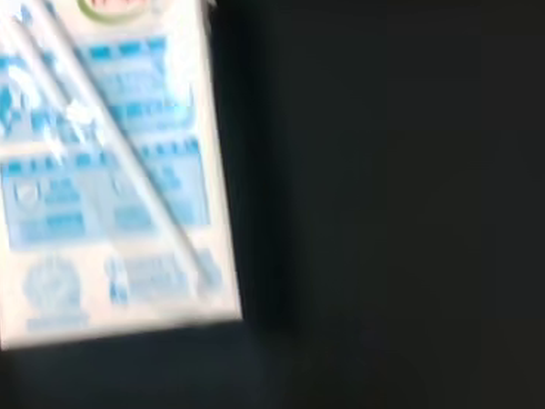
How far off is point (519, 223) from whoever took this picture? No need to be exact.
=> 30 cm
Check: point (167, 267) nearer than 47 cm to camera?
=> Yep
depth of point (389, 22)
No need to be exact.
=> 28 cm
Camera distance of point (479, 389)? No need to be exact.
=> 29 cm
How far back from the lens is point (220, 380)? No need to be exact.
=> 28 cm
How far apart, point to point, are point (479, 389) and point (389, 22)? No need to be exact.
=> 12 cm
